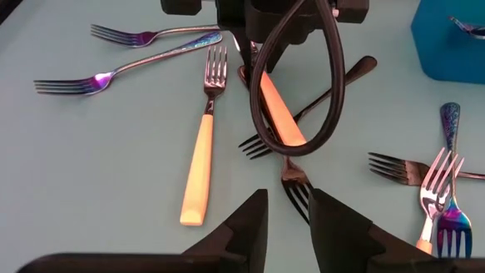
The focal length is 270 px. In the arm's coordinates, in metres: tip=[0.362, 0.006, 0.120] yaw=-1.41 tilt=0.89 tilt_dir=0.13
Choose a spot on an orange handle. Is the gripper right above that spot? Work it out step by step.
Orange handle: pixel (197, 186)
Spot straight below the gripper: (268, 255)
Offset right in the image ≈ -0.062 m
Offset up in the image ≈ 0.054 m
Image right, in the arm's axes = (cos(yaw), sin(yaw)) = (cos(-1.41), sin(-1.41)) = (0.160, -0.987)
Image up, in the arm's axes = (-sin(yaw), cos(yaw)) = (0.987, 0.160)
Move = offset right × image right + offset up × image up = -0.062 × (0.160, -0.987) + 0.054 × (0.987, 0.160) = (0.043, 0.070) m
Target = tip + move = (0.362, 0.006) + (0.043, 0.070) = (0.405, 0.076) m
Distance to move = √(0.043² + 0.070²) = 0.082 m
Lined up (within 0.02 m)? 0.082 ≥ 0.02, so no
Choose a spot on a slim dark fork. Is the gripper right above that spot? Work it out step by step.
Slim dark fork: pixel (254, 149)
Spot straight below the gripper: (268, 255)
Offset right in the image ≈ -0.013 m
Offset up in the image ≈ 0.098 m
Image right, in the arm's axes = (cos(yaw), sin(yaw)) = (cos(-1.41), sin(-1.41)) = (0.160, -0.987)
Image up, in the arm's axes = (-sin(yaw), cos(yaw)) = (0.987, 0.160)
Move = offset right × image right + offset up × image up = -0.013 × (0.160, -0.987) + 0.098 × (0.987, 0.160) = (0.095, 0.029) m
Target = tip + move = (0.362, 0.006) + (0.095, 0.029) = (0.457, 0.035) m
Distance to move = √(0.095² + 0.029²) = 0.099 m
Lined up (within 0.02 m)? 0.099 ≥ 0.02, so no
